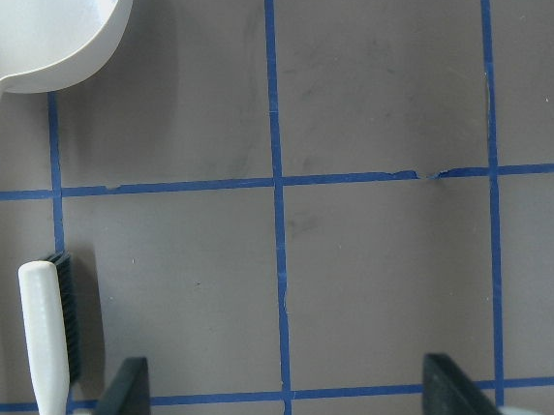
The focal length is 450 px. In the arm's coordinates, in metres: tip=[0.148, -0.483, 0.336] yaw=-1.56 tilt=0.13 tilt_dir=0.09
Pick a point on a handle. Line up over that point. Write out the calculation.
Handle: at (45, 328)
Spot straight below the gripper: (265, 266)
Offset right in the picture: about -0.221 m
Offset up in the picture: about -0.052 m
Picture right, in the arm's axes = (cos(yaw), sin(yaw)) = (cos(-1.56), sin(-1.56)) = (0.011, -1.000)
Picture up, in the arm's axes = (-sin(yaw), cos(yaw)) = (1.000, 0.011)
Move = offset right * picture right + offset up * picture up = -0.221 * (0.011, -1.000) + (-0.052) * (1.000, 0.011) = (-0.054, 0.220) m
New position = tip + move = (0.148, -0.483) + (-0.054, 0.220) = (0.094, -0.263) m
Length of the move = sqrt((-0.054)^2 + 0.220^2) = 0.227 m
Lined up to begin with (within 0.02 m)? 0.227 >= 0.02, so no
